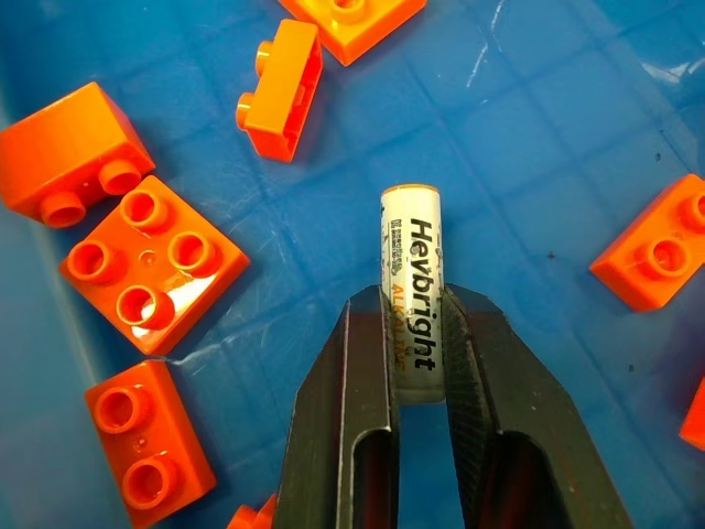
<question>camera to pixel (593, 445) distance pls</question>
<answer>roughly 58 mm</answer>
<question>what depth is pixel (650, 148) at</question>
<answer>roughly 128 mm</answer>
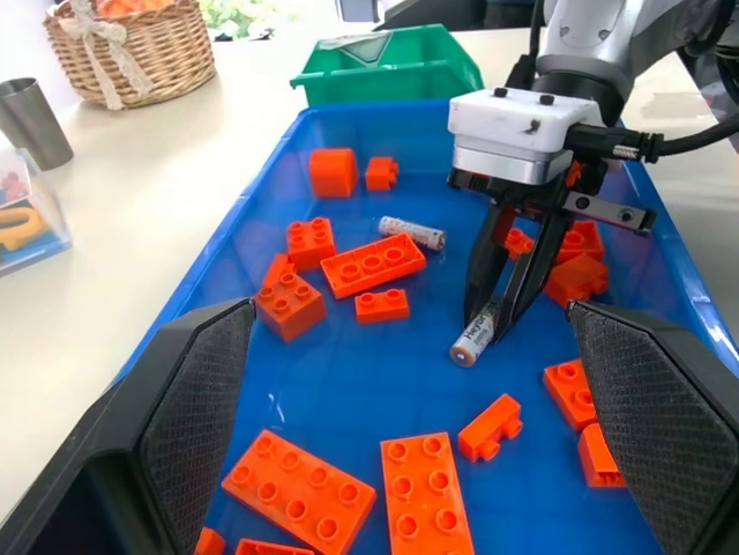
<question>camera to pixel (373, 201) distance pls</question>
<answer>roughly 354 mm</answer>
<question>what depth is pixel (25, 498) at</question>
<answer>roughly 53 mm</answer>
